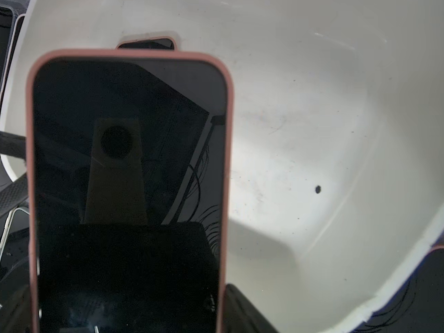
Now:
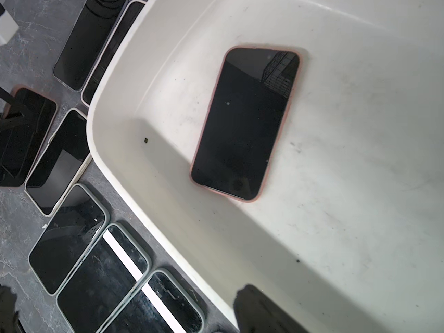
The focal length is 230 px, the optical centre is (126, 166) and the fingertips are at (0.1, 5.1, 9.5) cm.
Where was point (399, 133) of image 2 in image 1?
[258, 88]
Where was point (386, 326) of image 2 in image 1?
[283, 241]
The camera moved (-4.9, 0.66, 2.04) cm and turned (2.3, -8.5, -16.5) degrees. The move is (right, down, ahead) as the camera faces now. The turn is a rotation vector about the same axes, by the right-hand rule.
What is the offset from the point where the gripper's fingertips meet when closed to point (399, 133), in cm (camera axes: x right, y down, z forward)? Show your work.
Match in image 1: (258, 88)
Lens distortion: small
Corrected for the turn = (258, 88) rotated by (-2.3, 8.5, 16.5) degrees = (324, 140)
Shift in x = 324 − 399 = -75 px
Pixels from centre = 324 − 126 = 198 px
Depth = (focal length × move right − pixels from centre × move ahead) / shift = (230 × (-4.9) − 198 × 2.04) / (-75) = (-1127 − 403.92) / (-75) = -1530.92 / (-75) = 20.4 cm
Right of the camera ≈ 24.3 cm
Down from the camera ≈ -2.8 cm
Offset = (right, down, depth) − fingertips = (24.3, -2.8, 20.4) − (0.1, 5.1, 9.5) = (24.2, -7.9, 10.9) cm
Between the fingers? no
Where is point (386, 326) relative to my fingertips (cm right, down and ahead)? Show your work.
Match in image 1: (283, 241)
Lens distortion: small
Corrected for the turn = (283, 241) rotated by (-2.3, 8.5, 16.5) degrees = (308, 314)
Shift in x = 308 − 386 = -78 px
Pixels from centre = 308 − 126 = 182 px
Depth = (focal length × move right − pixels from centre × move ahead) / shift = (230 × (-4.9) − 182 × 2.04) / (-78) = (-1127 − 371.28) / (-78) = -1498.28 / (-78) = 19.2 cm
Right of the camera ≈ 21.7 cm
Down from the camera ≈ 12.5 cm
Offset = (right, down, depth) − fingertips = (21.7, 12.5, 19.2) − (0.1, 5.1, 9.5) = (21.6, 7.4, 9.7) cm
Between the fingers? no
